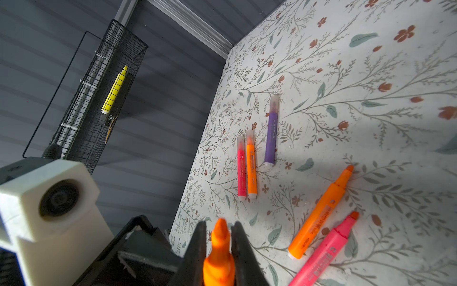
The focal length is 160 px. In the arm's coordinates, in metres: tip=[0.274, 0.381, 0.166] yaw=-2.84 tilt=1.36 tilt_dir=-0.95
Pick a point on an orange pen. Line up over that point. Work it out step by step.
Orange pen: pixel (332, 197)
Where the gripper would land: (345, 257)
Gap right in the picture ≈ 0.015 m (as if seen from straight overhead; perspective puts the point's pixel left of the landing spot)
Gap up in the picture ≈ 0.050 m
Picture right, in the arm's axes = (cos(yaw), sin(yaw)) = (cos(-2.84), sin(-2.84)) = (-0.955, -0.297)
Picture up, in the arm's axes = (-sin(yaw), cos(yaw)) = (0.297, -0.955)
Move = gap right × picture right + gap up × picture up = 0.015 × (-0.955, -0.297) + 0.050 × (0.297, -0.955) = (0.001, -0.052) m
New position = tip + move = (0.274, 0.381) + (0.001, -0.052) = (0.275, 0.329) m
Length of the move = √(0.001² + (-0.052)²) = 0.052 m
Lined up before moving (within 0.02 m)? 0.052 ≥ 0.02, so no
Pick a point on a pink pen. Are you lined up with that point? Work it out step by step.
Pink pen: pixel (335, 240)
Where the gripper would land: (345, 257)
Gap right in the picture ≈ 0.002 m
Gap up in the picture ≈ 0.012 m
Picture right, in the arm's axes = (cos(yaw), sin(yaw)) = (cos(-2.84), sin(-2.84)) = (-0.955, -0.297)
Picture up, in the arm's axes = (-sin(yaw), cos(yaw)) = (0.297, -0.955)
Move = gap right × picture right + gap up × picture up = 0.002 × (-0.955, -0.297) + 0.012 × (0.297, -0.955) = (0.002, -0.012) m
New position = tip + move = (0.274, 0.381) + (0.002, -0.012) = (0.276, 0.369) m
Length of the move = √(0.002² + (-0.012)²) = 0.012 m
Lined up (within 0.02 m)? 0.012 < 0.02, so yes
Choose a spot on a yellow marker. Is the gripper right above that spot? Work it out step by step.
Yellow marker: pixel (121, 76)
Where the gripper would land: (345, 257)
Gap right in the picture ≈ -0.221 m
Gap up in the picture ≈ 0.342 m
Picture right, in the arm's axes = (cos(yaw), sin(yaw)) = (cos(-2.84), sin(-2.84)) = (-0.955, -0.297)
Picture up, in the arm's axes = (-sin(yaw), cos(yaw)) = (0.297, -0.955)
Move = gap right × picture right + gap up × picture up = -0.221 × (-0.955, -0.297) + 0.342 × (0.297, -0.955) = (0.313, -0.261) m
New position = tip + move = (0.274, 0.381) + (0.313, -0.261) = (0.587, 0.120) m
Length of the move = √(0.313² + (-0.261)²) = 0.408 m
Lined up (within 0.02 m)? 0.408 ≥ 0.02, so no
